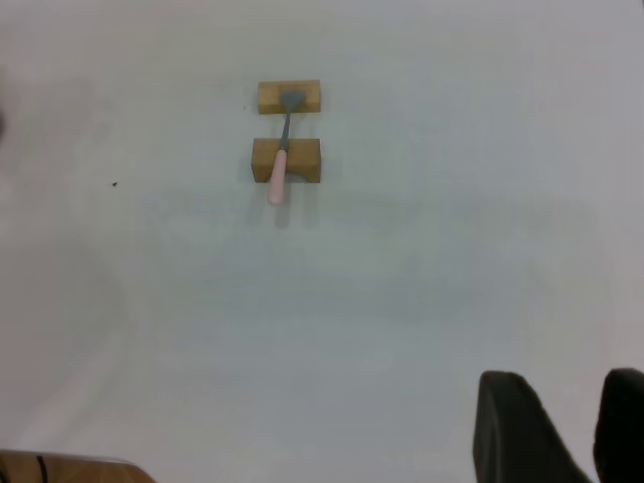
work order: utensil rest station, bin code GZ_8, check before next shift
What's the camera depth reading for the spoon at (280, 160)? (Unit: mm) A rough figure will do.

535 mm or so.

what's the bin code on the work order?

GZ_8

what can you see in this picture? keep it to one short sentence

a utensil with a pink handle resting on two brown blocks on a pale tabletop, with dark gripper fingers at the corner.

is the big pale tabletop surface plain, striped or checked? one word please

plain

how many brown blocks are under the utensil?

two blocks

